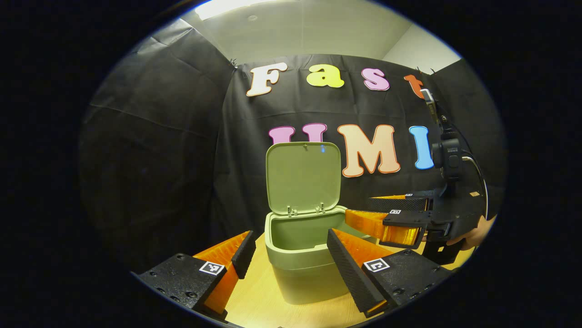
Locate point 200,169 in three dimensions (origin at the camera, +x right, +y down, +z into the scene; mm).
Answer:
(-457, 14, 636)

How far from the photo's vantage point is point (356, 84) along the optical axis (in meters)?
0.669

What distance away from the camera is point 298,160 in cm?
34.7

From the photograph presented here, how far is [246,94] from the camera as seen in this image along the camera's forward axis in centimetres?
78.6

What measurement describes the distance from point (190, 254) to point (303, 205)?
0.671 m

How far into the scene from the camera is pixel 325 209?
37.1 cm

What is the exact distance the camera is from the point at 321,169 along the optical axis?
36.0 cm

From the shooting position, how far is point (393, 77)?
1.958 feet

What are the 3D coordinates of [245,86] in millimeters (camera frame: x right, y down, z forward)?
(-293, -593, 787)

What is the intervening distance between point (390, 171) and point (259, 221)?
822 millimetres

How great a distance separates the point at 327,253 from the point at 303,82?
0.898 meters

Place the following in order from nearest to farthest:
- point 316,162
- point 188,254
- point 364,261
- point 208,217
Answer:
point 364,261
point 316,162
point 188,254
point 208,217

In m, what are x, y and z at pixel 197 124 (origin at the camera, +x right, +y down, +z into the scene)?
(-0.459, -0.235, 0.581)

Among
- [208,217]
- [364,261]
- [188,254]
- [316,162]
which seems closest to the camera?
[364,261]

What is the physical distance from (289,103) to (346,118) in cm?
32.1

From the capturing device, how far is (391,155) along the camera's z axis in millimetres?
635

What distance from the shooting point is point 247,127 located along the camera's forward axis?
789 mm

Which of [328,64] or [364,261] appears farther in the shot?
[328,64]

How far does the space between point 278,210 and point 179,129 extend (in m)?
0.555

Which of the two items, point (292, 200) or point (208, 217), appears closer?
point (292, 200)

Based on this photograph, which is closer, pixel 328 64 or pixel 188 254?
pixel 188 254

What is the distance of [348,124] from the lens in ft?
2.237

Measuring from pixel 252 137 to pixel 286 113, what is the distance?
242 millimetres
